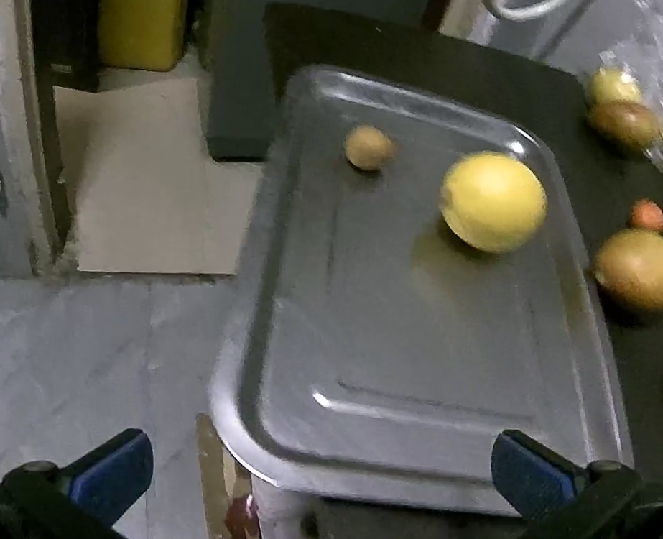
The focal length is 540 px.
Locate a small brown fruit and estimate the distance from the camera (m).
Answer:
(368, 147), 0.319 m

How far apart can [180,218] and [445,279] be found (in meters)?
1.073

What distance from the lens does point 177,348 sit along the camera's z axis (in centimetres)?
105.9

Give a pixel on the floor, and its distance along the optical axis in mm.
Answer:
(32,369), 940 mm

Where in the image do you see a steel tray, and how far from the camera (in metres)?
[388, 383], 0.241 metres

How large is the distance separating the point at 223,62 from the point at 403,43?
33.02 inches

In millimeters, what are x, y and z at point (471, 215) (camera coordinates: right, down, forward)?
(76, -30, 283)

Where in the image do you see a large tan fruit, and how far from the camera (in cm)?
(638,269), 28.2 cm

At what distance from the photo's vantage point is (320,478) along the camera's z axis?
0.190m

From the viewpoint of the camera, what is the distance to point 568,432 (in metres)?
0.246

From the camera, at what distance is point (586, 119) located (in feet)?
1.621

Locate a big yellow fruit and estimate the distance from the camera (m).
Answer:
(493, 203), 0.279 m

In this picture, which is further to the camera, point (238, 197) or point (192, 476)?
point (238, 197)

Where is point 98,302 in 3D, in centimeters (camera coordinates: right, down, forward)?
(-50.5, 6.7, 107.7)

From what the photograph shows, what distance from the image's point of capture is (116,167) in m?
1.323

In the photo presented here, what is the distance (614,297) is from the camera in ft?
0.967

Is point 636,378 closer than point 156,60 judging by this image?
Yes

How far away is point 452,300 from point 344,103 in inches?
7.01

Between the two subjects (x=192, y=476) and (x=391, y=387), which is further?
(x=192, y=476)

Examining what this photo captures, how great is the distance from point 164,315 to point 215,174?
0.455 m

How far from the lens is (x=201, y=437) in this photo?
672mm

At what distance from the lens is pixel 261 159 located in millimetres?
1444
